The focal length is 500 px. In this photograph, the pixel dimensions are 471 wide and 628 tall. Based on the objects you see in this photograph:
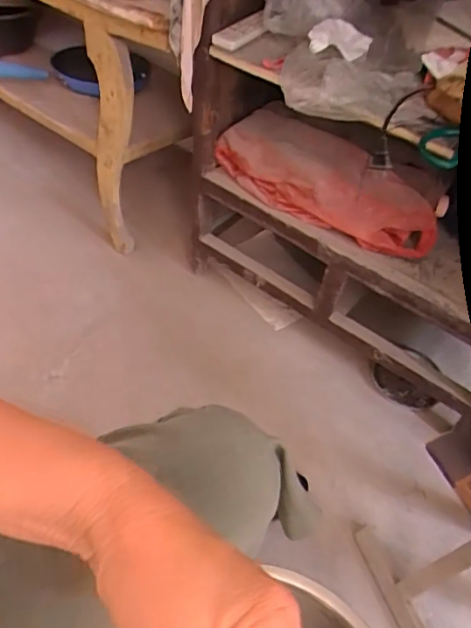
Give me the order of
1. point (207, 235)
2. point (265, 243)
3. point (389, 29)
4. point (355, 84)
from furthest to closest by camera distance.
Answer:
point (265, 243) > point (207, 235) > point (389, 29) > point (355, 84)

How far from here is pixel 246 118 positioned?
92.8 centimetres

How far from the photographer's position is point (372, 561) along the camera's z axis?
745 millimetres

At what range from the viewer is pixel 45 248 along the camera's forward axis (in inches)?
45.19

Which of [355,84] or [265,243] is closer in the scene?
[355,84]

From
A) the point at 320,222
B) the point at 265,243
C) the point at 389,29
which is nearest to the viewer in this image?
the point at 389,29

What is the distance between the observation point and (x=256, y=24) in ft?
2.521

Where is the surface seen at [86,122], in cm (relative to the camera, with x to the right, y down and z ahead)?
(-31.4, -40.2, 105.5)

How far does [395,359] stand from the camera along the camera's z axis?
0.894m

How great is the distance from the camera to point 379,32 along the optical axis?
0.738 metres

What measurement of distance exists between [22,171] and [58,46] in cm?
31.1

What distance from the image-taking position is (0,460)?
0.220 meters

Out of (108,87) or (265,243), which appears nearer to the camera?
(108,87)

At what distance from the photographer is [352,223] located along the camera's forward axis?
0.821 m

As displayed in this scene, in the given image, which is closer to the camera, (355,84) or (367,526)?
(355,84)

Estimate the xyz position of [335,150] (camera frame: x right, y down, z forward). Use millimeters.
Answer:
(169, -277, 846)

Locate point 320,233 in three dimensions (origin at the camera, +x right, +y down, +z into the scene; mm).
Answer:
(146, -138, 857)

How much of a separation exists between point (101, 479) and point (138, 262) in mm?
933

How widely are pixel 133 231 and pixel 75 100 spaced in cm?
31.3

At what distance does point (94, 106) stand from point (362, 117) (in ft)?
2.186

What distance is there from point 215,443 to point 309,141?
668mm

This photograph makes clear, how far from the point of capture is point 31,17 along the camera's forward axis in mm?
1118

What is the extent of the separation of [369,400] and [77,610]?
0.754 m
